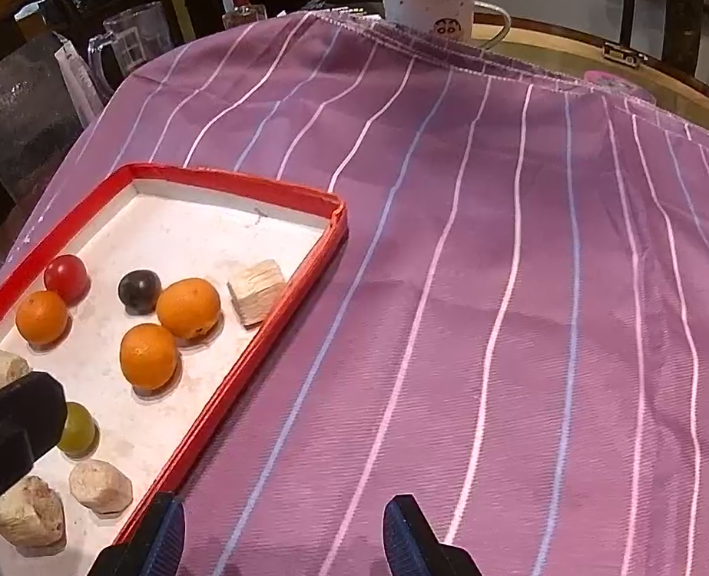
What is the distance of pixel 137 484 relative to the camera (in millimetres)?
192

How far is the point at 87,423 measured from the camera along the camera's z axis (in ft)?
0.658

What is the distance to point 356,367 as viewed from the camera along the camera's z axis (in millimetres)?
233

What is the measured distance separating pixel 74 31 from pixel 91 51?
38.5 centimetres

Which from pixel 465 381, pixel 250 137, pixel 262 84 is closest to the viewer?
pixel 465 381

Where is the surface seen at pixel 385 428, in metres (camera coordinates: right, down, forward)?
(0.015, 0.064, 0.211)

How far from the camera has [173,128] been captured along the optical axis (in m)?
0.378

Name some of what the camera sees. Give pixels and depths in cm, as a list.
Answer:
- red fruit [66, 278]: 26.8 cm
- red-rimmed white tray [235, 183]: 31.7 cm
- green fruit [79, 429]: 19.5 cm
- dark plum [139, 289]: 25.7 cm
- white mug [429, 9]: 42.2 cm

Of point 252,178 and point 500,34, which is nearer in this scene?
point 252,178

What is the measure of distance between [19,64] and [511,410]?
788 millimetres

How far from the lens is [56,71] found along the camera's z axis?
62.0 cm

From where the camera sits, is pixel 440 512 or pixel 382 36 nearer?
pixel 440 512

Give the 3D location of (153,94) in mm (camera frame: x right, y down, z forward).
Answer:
(-184, -197, 404)

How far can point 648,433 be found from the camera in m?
0.199

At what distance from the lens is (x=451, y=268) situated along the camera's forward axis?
27.5 cm

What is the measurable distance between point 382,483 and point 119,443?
0.439 feet

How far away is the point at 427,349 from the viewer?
0.239m

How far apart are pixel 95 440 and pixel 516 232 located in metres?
0.281
